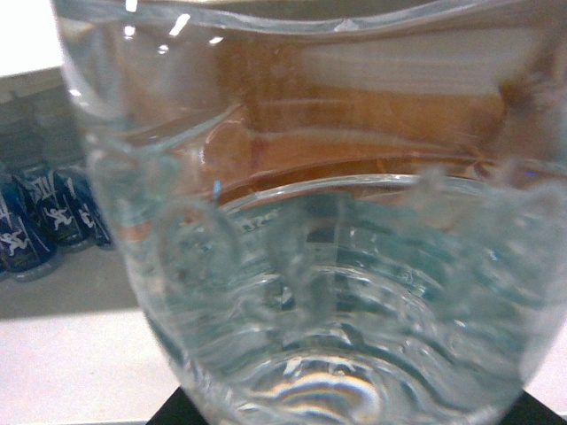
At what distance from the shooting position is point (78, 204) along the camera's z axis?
0.503 m

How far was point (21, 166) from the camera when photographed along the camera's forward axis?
473 millimetres

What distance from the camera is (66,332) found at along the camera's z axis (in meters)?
0.410

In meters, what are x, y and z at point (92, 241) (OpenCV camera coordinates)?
(-0.300, 0.033, 0.538)

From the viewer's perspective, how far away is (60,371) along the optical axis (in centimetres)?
36.6

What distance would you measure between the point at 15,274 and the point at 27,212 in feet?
0.286

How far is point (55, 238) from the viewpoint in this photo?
0.519 metres

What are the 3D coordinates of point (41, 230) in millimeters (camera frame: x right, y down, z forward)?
(-355, 16, 504)

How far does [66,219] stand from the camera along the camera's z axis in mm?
512

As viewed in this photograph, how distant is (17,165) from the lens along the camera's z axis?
1.544 feet

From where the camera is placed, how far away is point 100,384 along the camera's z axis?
34.4 centimetres

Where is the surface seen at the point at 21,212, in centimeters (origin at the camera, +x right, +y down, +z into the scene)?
(-36.3, -0.9, 47.8)

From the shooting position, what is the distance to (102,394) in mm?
334
